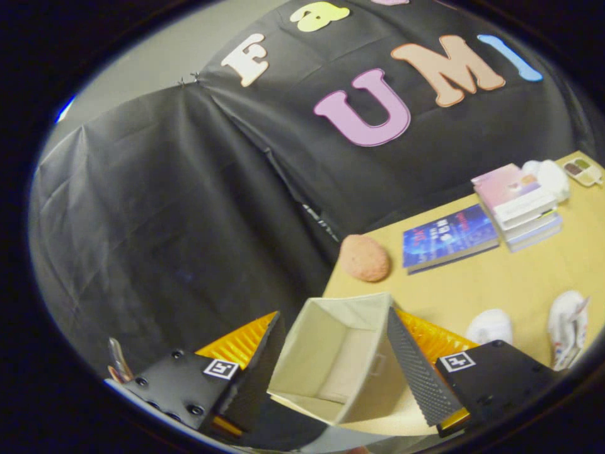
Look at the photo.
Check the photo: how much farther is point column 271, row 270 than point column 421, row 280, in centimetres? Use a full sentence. Behind point column 421, row 280, at a greater camera distance, sits point column 271, row 270, by 36.3cm.
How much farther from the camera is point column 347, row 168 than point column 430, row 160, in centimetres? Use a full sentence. Along the optical axis, point column 347, row 168 lies beyond point column 430, row 160 by 18.4cm.
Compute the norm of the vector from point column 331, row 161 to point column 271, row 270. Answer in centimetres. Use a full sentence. Point column 271, row 270 lies at a distance from point column 331, row 161 of about 56.0cm.
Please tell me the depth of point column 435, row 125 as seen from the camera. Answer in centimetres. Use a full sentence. In this image, the depth of point column 435, row 125 is roughly 52.3cm.
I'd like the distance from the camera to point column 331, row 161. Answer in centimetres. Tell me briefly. Point column 331, row 161 sits 81.2cm from the camera.
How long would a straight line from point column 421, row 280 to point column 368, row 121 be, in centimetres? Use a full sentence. Measured in 3D, the distance from point column 421, row 280 to point column 368, row 121 is 63.9cm.
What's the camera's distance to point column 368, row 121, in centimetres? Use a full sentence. By my estimate, point column 368, row 121 is 63.8cm from the camera.
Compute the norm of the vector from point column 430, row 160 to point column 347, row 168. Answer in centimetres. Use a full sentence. The distance of point column 430, row 160 from point column 347, row 168 is about 33.6cm.
